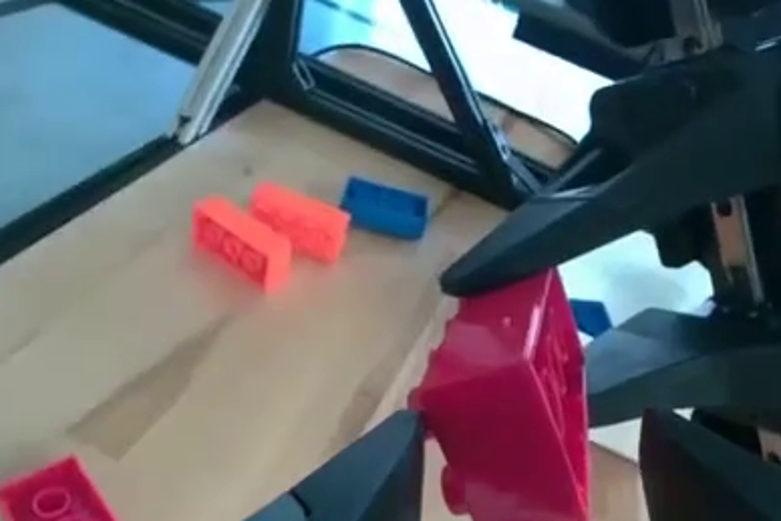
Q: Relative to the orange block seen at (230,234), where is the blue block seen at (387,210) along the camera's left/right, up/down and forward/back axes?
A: Right: 3.5 inches, then up: 1.1 inches, then forward: 3.1 inches.
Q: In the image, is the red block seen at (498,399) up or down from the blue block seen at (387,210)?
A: Down.
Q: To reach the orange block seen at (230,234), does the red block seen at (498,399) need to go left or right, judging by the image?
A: Left.
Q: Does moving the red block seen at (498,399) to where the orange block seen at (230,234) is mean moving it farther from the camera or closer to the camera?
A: Farther.
